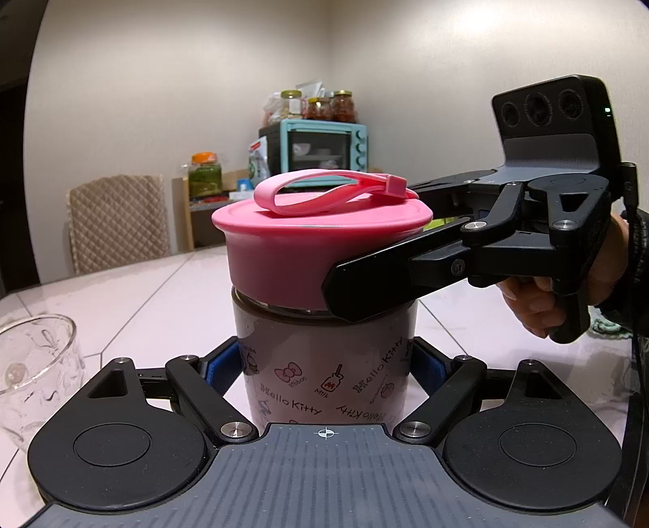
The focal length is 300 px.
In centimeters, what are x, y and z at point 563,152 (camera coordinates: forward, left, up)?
(11.9, -13.0, 6.3)

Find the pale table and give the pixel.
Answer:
[162,293]

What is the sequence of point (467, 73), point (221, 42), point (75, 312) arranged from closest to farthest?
point (75, 312) → point (467, 73) → point (221, 42)

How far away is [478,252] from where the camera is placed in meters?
0.09

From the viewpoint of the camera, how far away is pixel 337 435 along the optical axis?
61 millimetres

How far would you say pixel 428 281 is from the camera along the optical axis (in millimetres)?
91

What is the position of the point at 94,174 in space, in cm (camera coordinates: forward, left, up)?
(95.1, 95.5, 38.6)

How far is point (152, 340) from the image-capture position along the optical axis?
10.42 inches

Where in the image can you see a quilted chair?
(118, 219)

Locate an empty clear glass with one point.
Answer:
(33, 374)

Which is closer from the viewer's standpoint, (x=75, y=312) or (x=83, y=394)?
(x=83, y=394)

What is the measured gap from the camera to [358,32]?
1.20m

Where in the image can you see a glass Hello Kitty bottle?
[325, 366]

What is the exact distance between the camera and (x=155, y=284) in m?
0.41

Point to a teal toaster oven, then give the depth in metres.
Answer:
[321,150], 1.261 metres

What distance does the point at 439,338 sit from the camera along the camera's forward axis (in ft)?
0.89

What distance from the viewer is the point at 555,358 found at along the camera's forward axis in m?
0.22

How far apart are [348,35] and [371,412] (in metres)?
1.72

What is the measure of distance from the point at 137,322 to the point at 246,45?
1.43 meters

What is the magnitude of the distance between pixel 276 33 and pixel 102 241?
4.204 ft

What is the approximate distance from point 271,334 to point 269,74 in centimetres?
153.7

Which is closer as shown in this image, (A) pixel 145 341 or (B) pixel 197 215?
(A) pixel 145 341
